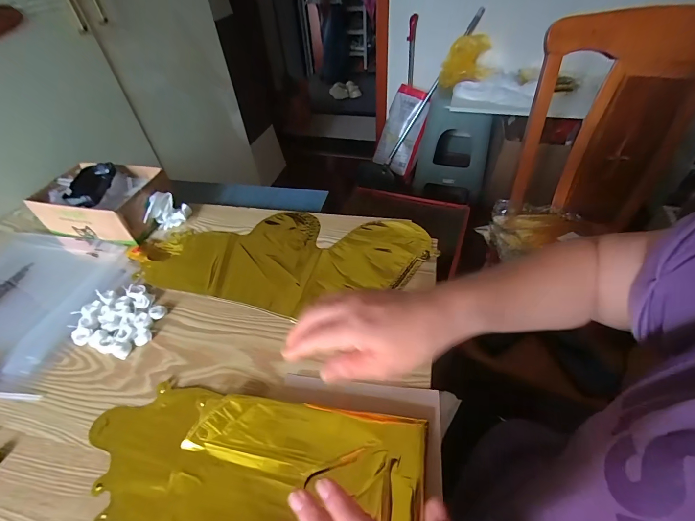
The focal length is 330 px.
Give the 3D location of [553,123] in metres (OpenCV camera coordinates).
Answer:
(1.058, -0.701, 1.680)

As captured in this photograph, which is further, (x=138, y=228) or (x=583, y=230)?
(x=583, y=230)

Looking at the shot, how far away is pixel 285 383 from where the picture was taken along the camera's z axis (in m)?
0.355

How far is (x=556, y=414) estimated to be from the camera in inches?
25.81

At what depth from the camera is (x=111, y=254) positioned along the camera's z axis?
530 mm

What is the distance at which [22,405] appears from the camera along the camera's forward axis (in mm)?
364

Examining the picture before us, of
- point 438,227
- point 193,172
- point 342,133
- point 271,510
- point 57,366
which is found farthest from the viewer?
point 342,133

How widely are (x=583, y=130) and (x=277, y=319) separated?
0.932 m

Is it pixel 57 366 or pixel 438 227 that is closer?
pixel 57 366

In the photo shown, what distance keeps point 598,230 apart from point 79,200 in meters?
1.156

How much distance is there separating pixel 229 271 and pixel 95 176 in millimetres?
325

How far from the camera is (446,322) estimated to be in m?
0.265

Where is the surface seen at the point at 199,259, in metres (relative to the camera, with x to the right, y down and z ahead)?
(-0.226, -0.002, 0.503)

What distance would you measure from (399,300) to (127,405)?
0.317m

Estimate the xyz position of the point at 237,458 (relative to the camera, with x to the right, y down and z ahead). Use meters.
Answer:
(-0.102, 0.184, 0.306)

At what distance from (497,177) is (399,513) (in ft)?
5.990

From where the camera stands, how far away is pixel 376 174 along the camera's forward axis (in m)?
2.027

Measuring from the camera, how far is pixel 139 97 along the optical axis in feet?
3.728

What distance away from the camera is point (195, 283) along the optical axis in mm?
474

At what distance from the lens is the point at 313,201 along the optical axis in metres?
0.639

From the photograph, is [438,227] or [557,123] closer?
[438,227]

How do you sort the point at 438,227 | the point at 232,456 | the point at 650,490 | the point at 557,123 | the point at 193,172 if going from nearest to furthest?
the point at 650,490 < the point at 232,456 < the point at 438,227 < the point at 193,172 < the point at 557,123

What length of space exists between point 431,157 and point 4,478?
1907mm
